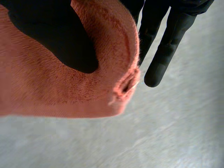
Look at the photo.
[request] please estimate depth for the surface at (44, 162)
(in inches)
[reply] 25.8 inches or so.
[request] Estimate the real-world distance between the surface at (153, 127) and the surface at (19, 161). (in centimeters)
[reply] Somewhere around 74.6 centimeters.
